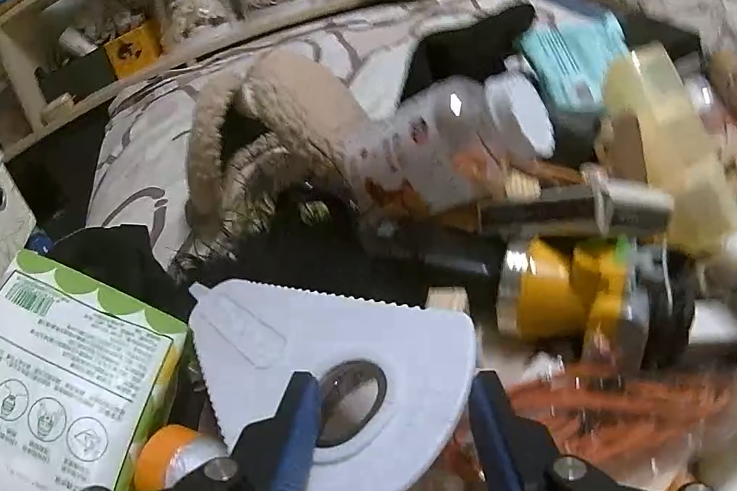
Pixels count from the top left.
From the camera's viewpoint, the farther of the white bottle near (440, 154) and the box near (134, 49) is the box.
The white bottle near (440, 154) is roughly 66 mm across.
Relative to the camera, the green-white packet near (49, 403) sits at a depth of 129 mm.
